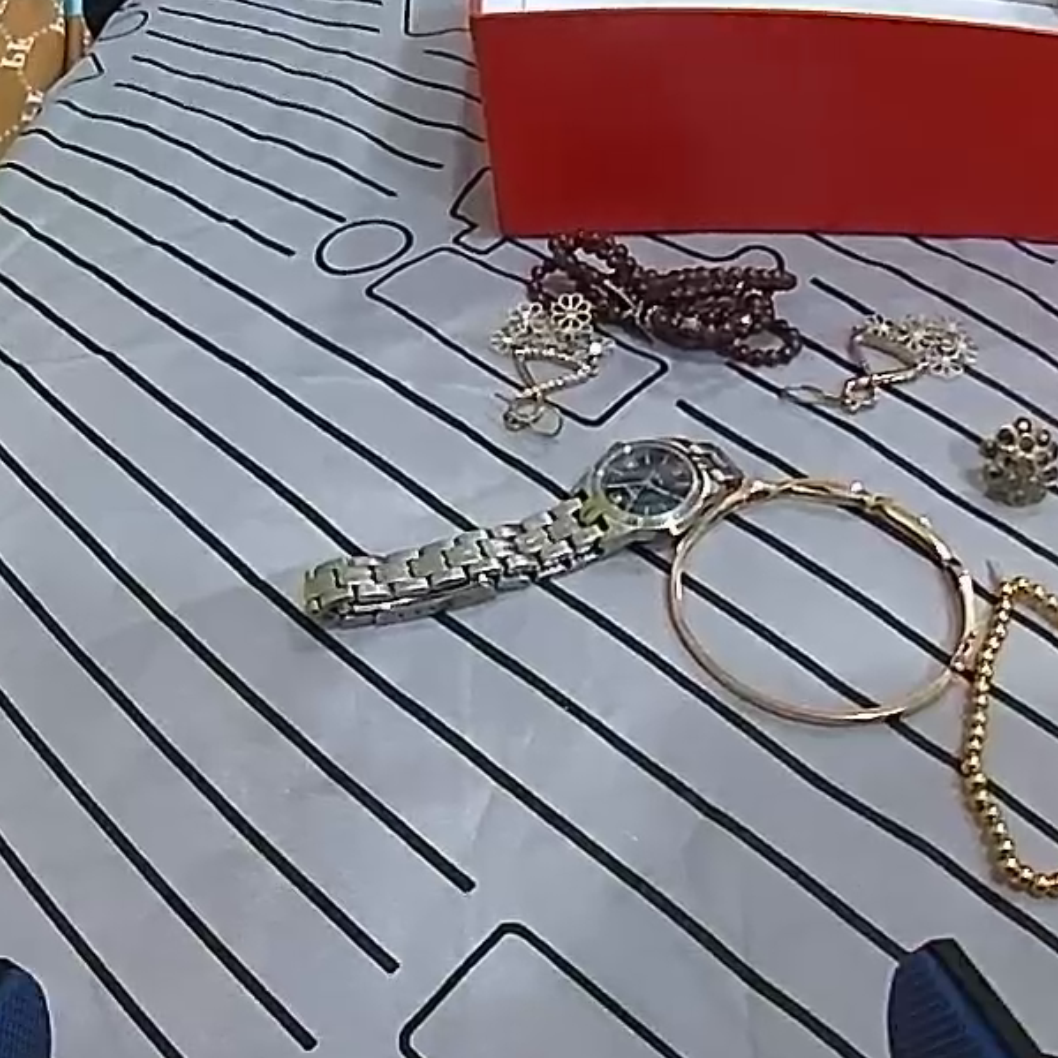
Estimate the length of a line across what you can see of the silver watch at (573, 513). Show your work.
True span ≈ 9.2 cm
Opposite edges: (302, 606), (730, 461)
Span in pixels = √((730 − 302)² + (606 − 461)²) = 452 px
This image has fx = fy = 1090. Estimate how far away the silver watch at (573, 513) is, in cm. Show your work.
Distance from the camera = focal length × true span / span in pixels = 1090 × 9.2 / 452 = 22.2 cm
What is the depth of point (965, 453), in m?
0.22
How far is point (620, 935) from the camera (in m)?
0.17
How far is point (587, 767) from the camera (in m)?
0.19
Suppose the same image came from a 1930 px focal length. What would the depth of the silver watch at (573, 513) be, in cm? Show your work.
Distance from the camera = focal length × true span / span in pixels = 1930 × 9.2 / 452 = 39.3 cm
